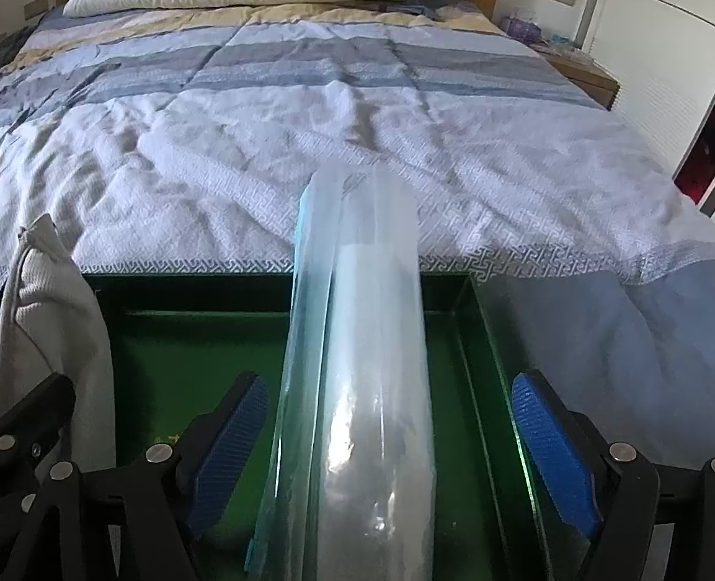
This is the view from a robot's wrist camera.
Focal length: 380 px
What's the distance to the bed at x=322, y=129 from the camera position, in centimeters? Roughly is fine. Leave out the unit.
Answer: 34
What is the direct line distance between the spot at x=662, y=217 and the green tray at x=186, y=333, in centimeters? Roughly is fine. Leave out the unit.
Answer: 42
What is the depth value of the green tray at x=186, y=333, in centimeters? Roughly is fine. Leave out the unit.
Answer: 20
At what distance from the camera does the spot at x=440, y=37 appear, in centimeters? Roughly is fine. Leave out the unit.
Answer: 67
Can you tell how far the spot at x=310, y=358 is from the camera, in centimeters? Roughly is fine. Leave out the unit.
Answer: 16
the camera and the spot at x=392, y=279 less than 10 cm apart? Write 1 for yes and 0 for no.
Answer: 0
